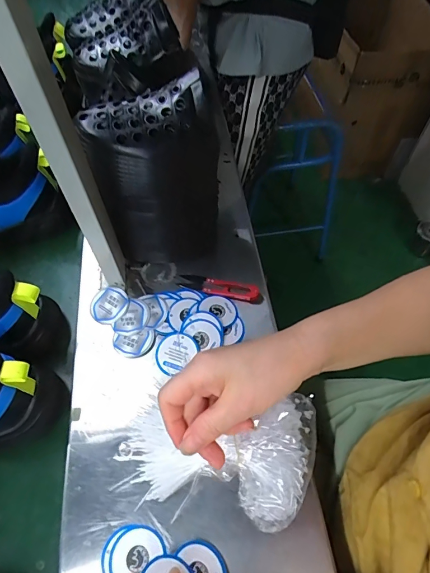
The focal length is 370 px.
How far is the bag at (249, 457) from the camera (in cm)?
35.3
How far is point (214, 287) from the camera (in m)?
0.456
